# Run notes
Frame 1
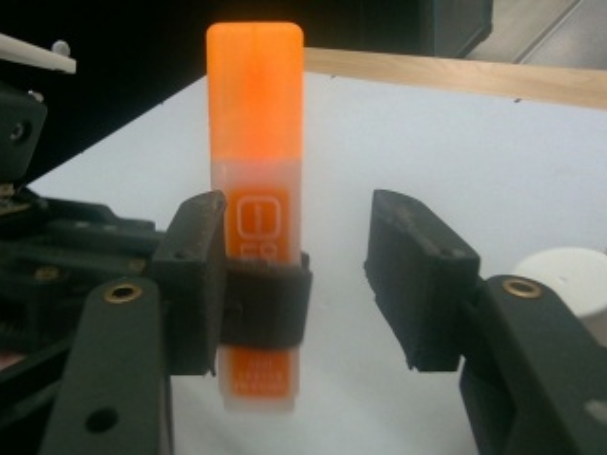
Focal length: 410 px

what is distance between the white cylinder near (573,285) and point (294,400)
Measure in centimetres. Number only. 14.0
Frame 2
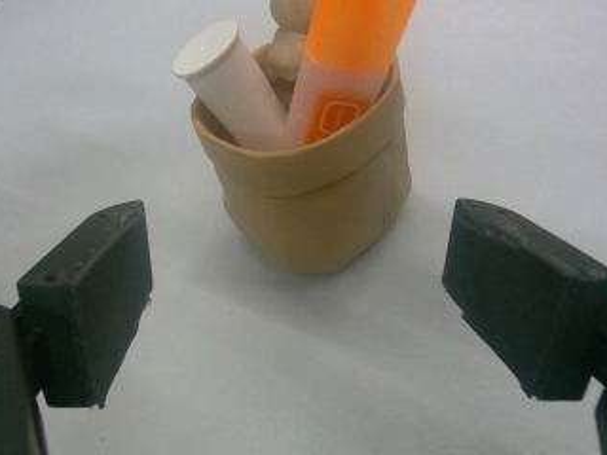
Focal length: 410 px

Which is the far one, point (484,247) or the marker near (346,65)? marker near (346,65)
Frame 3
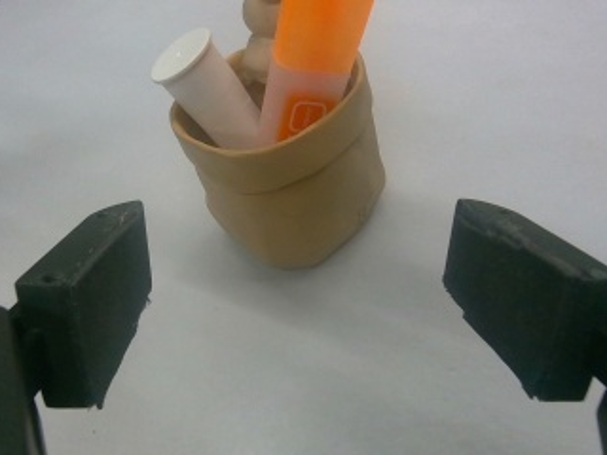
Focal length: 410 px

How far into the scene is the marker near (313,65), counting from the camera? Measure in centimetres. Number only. 13.1
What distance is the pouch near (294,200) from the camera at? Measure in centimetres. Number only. 15.4
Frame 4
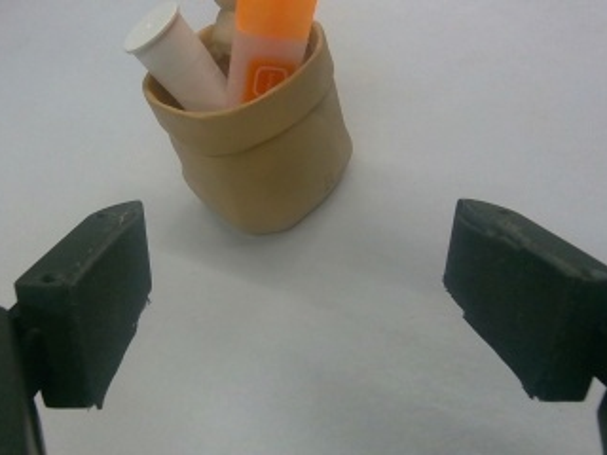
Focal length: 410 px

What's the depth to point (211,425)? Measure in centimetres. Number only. 15.3
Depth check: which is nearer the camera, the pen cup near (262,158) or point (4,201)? pen cup near (262,158)
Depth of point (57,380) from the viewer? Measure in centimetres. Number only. 6.7
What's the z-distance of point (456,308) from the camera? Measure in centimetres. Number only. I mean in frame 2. 17.2
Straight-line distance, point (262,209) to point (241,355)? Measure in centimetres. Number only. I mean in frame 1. 4.3
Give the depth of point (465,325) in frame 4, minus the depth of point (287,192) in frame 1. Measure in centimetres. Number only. 5.2
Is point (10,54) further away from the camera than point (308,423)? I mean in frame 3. Yep
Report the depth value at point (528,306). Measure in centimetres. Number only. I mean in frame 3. 8.0
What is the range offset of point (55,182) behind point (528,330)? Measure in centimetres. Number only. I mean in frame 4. 17.2
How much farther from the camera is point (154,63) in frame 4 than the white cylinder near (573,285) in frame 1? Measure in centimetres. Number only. 4.2
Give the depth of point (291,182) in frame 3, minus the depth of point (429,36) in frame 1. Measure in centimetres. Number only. -131.0
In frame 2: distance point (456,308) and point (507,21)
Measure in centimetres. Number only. 22.9
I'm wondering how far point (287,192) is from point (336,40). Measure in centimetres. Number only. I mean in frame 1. 139.3
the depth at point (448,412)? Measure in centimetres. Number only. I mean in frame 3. 15.1
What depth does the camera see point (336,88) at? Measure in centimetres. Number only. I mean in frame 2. 12.8
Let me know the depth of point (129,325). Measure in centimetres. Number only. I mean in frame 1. 6.0
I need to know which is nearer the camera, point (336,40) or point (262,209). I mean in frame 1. point (262,209)
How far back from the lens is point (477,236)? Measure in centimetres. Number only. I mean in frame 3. 9.2
